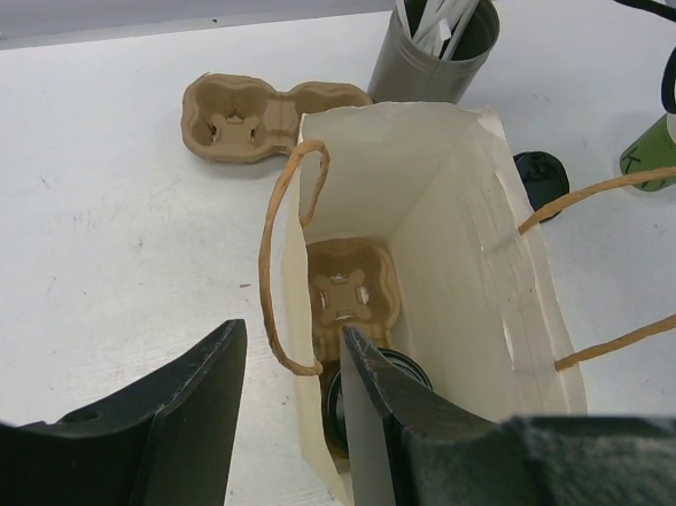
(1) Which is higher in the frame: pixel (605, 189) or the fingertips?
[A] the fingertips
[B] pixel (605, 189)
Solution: B
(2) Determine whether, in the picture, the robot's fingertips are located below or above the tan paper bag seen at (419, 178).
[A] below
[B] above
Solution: A
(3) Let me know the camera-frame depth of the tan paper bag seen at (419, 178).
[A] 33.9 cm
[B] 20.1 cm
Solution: A
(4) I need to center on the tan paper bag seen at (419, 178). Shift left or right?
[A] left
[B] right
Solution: B
